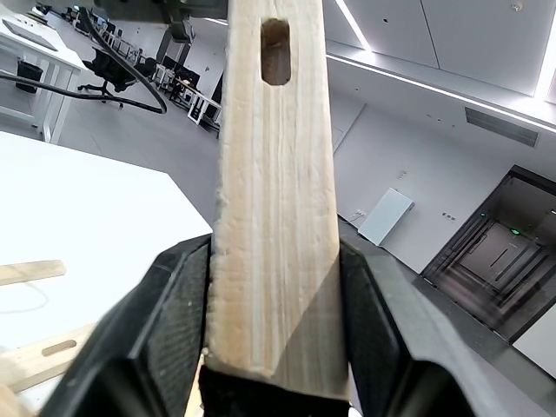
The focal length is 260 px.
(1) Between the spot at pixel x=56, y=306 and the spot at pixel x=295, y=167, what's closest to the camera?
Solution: spot at pixel x=295, y=167
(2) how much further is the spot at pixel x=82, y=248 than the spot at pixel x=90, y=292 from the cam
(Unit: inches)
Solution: 2.3
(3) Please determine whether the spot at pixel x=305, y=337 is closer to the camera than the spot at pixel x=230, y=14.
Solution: Yes
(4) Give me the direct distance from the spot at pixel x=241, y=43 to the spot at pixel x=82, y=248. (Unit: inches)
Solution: 17.8
